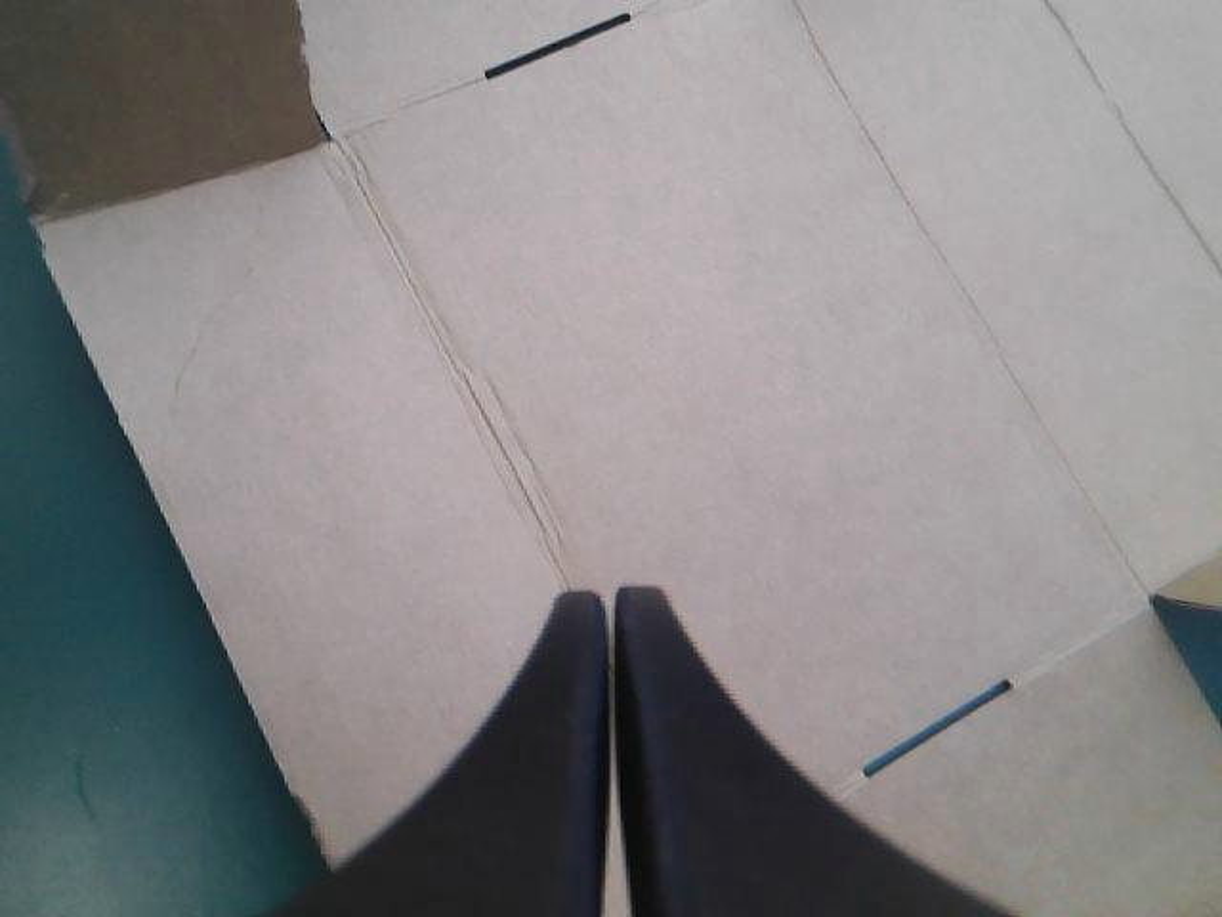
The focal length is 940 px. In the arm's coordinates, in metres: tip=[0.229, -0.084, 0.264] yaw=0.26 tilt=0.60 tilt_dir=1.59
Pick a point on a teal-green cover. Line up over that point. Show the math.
Teal-green cover: at (146, 803)
Going straight down, the gripper lands at: (516, 636)
Error right in the image ≈ -0.113 m
Error up in the image ≈ -0.046 m
Image right, in the arm's axes = (cos(yaw), sin(yaw)) = (cos(0.26), sin(0.26)) = (0.966, 0.257)
Image up, in the arm's axes = (-sin(yaw), cos(yaw)) = (-0.257, 0.966)
Move = error right * image right + error up * image up = -0.113 * (0.966, 0.257) + (-0.046) * (-0.257, 0.966) = (-0.097, -0.073) m
Goal = tip + move = (0.229, -0.084) + (-0.097, -0.073) = (0.132, -0.157) m
Length of the move = sqrt((-0.097)^2 + (-0.073)^2) = 0.121 m
Already lined up (within 0.02 m)? 0.121 >= 0.02, so no
